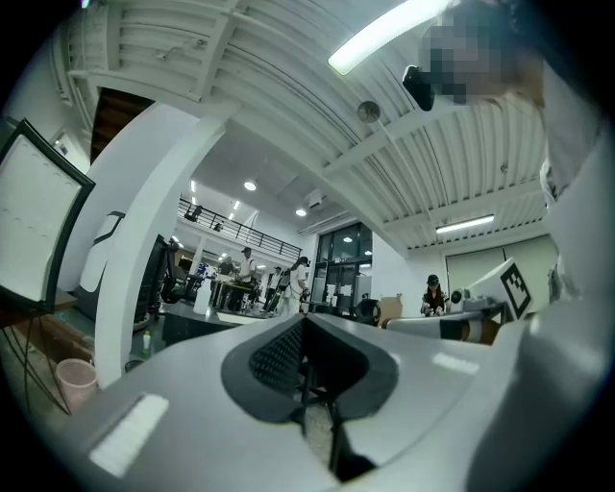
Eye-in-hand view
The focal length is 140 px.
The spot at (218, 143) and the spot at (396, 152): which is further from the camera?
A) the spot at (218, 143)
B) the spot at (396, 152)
A)
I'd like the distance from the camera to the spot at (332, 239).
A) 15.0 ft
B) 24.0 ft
B)
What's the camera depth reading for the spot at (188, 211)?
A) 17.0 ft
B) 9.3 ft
A)
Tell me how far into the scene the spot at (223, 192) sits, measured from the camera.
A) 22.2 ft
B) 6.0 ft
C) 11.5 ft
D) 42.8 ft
A)
